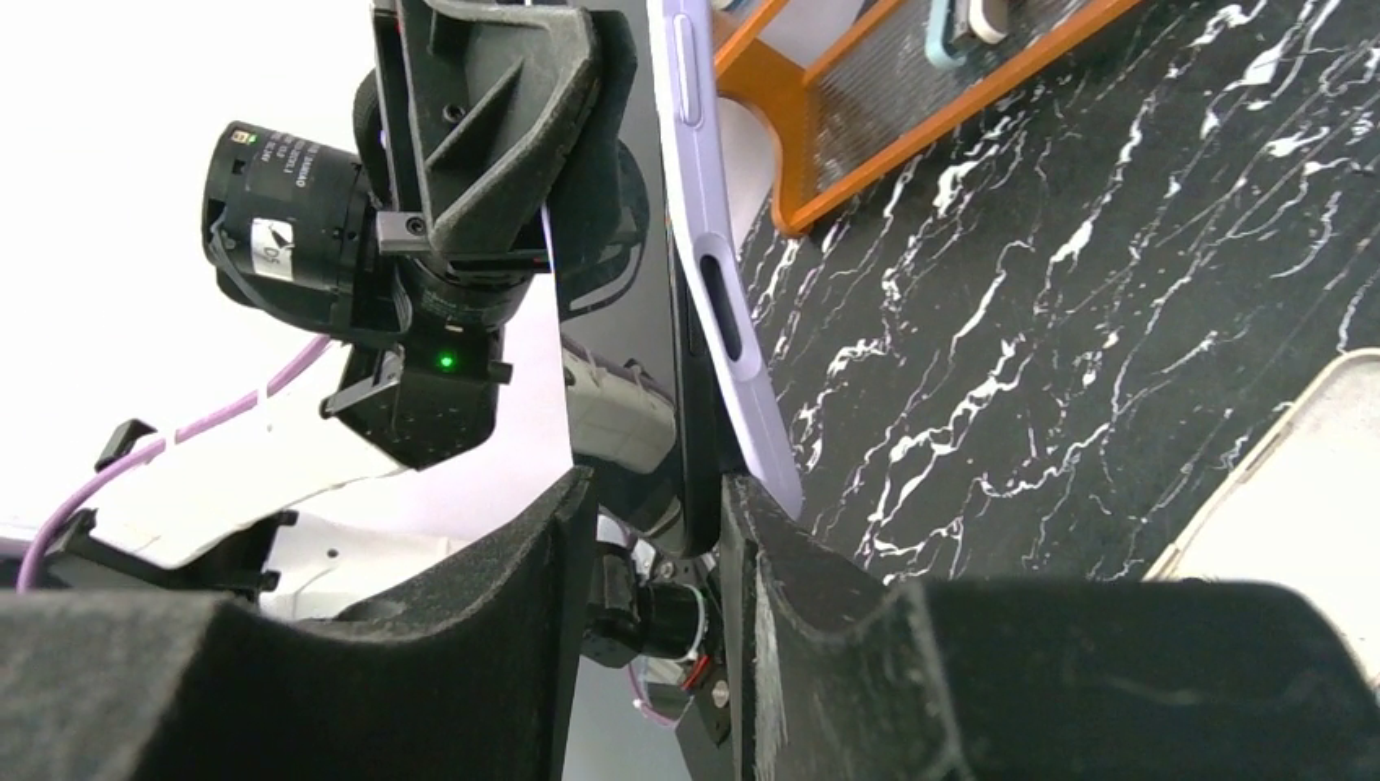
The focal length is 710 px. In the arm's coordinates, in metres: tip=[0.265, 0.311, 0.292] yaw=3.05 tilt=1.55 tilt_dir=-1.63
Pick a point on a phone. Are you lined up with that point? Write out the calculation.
Phone: pixel (702, 186)
Spot straight below the gripper: (654, 481)
Offset right in the image ≈ 0.052 m
Offset up in the image ≈ 0.026 m
Image right, in the arm's axes = (cos(yaw), sin(yaw)) = (cos(3.05), sin(3.05)) = (-0.996, 0.091)
Image up, in the arm's axes = (-sin(yaw), cos(yaw)) = (-0.091, -0.996)
Move = offset right × image right + offset up × image up = 0.052 × (-0.996, 0.091) + 0.026 × (-0.091, -0.996) = (-0.054, -0.021) m
Target = tip + move = (0.265, 0.311) + (-0.054, -0.021) = (0.211, 0.290) m
Length of the move = √((-0.054)² + (-0.021)²) = 0.058 m
Lined up (within 0.02 m)? 0.058 ≥ 0.02, so no
